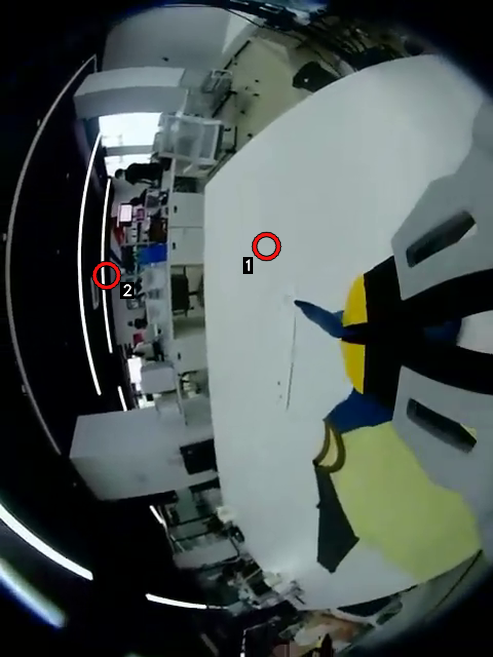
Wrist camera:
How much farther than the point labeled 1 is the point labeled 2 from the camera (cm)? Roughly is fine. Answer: 510
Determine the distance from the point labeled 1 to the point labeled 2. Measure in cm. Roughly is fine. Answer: 696
